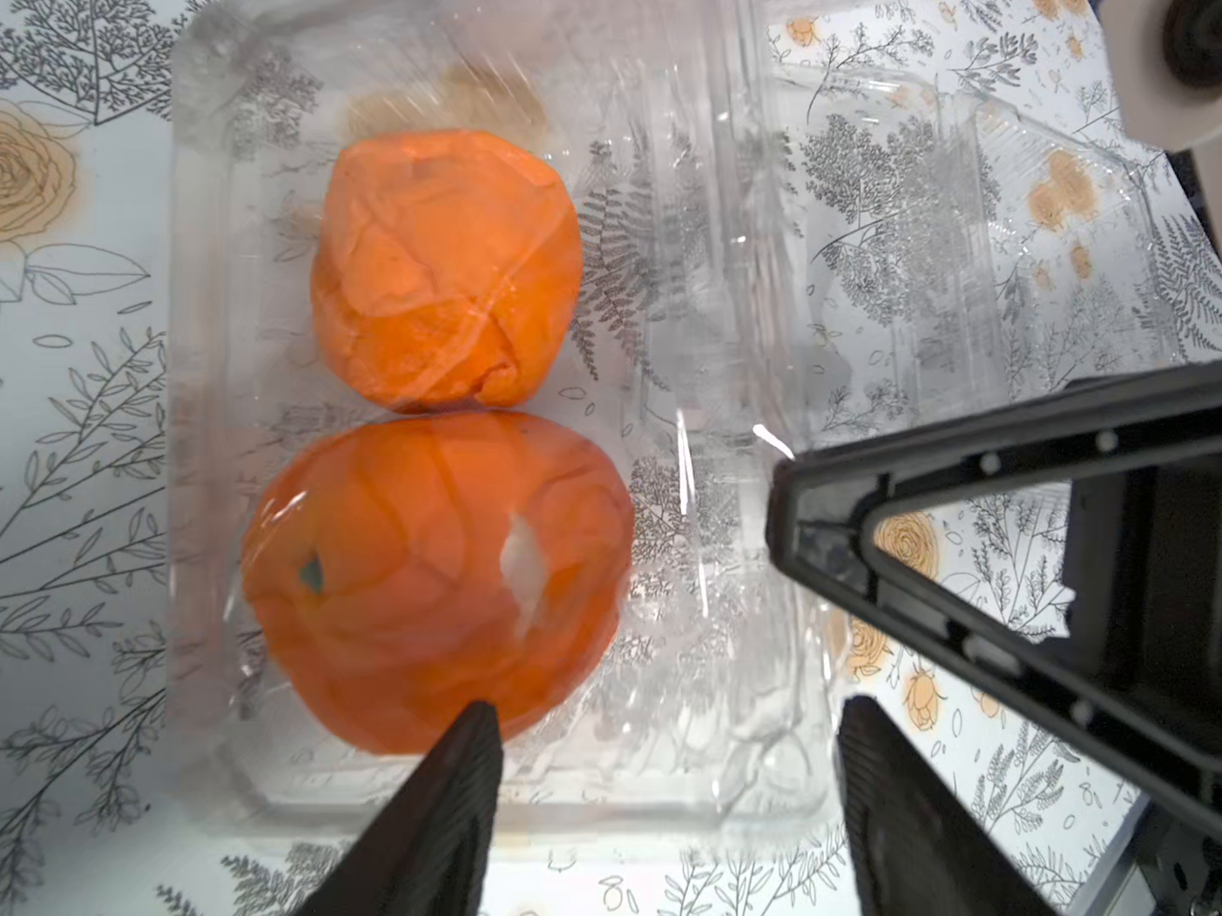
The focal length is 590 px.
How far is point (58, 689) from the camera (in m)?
0.139
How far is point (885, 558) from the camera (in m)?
0.089
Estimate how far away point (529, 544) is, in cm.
11.4
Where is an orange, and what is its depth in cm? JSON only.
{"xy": [447, 275], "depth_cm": 12.8}
